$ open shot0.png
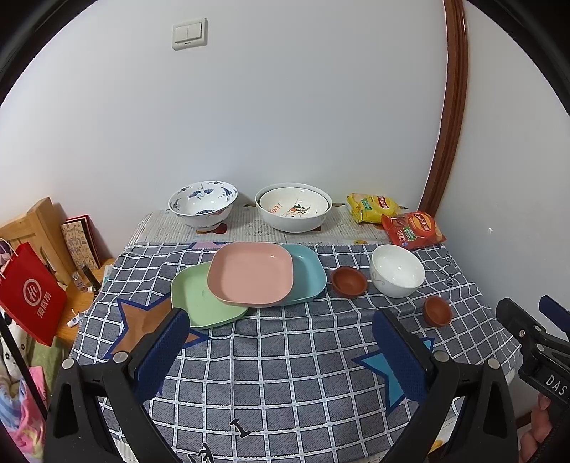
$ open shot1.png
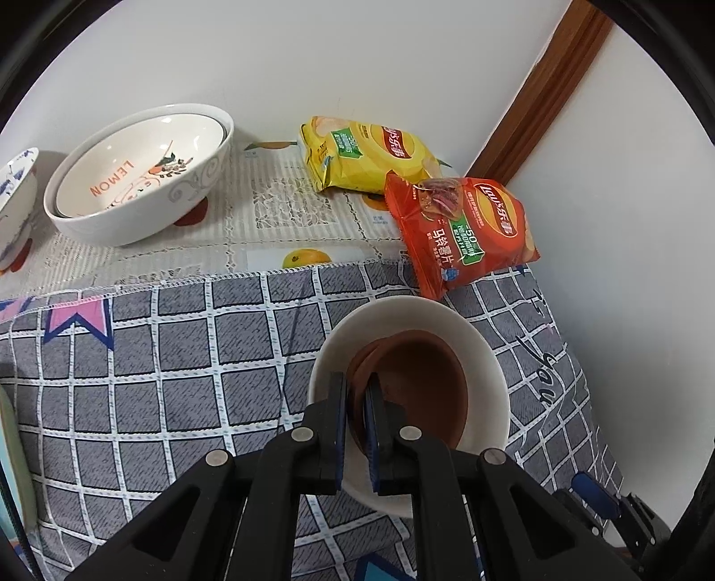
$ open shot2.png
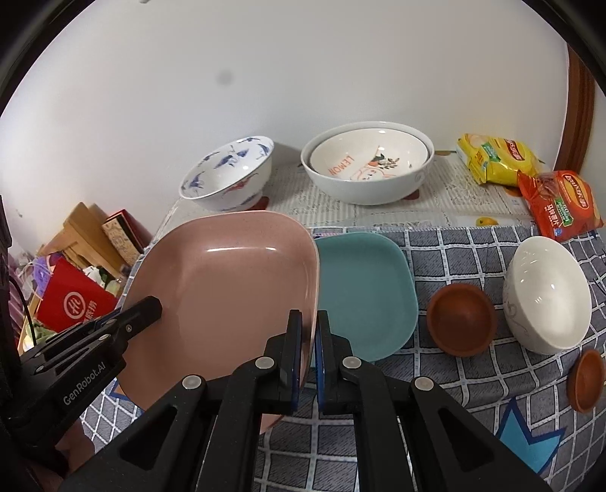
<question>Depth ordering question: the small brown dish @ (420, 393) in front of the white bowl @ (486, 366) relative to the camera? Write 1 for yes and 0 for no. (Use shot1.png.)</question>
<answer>1</answer>
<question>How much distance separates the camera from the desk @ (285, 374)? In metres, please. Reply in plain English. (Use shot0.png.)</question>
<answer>About 0.281 m from the camera.</answer>
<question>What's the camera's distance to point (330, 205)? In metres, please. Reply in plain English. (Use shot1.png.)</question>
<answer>Close to 0.260 m.</answer>
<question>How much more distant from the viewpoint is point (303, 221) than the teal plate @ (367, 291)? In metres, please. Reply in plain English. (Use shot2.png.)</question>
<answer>Looks like 0.094 m.</answer>
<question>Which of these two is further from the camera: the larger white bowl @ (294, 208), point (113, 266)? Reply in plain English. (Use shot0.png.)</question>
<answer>My answer is the larger white bowl @ (294, 208).</answer>
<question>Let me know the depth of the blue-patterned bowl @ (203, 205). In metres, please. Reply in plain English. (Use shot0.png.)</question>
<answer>That's 0.582 m.</answer>
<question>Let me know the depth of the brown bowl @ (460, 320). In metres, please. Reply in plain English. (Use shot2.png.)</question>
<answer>Estimated at 0.181 m.</answer>
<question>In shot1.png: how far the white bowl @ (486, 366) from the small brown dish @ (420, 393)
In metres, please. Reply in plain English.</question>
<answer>They're about 0.054 m apart.</answer>
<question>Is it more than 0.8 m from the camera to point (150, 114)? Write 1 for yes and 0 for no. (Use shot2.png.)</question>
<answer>0</answer>
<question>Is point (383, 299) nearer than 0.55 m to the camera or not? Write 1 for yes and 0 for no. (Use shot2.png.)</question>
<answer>1</answer>
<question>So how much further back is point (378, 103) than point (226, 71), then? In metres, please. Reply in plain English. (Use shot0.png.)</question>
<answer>My estimate is 0.082 m.</answer>
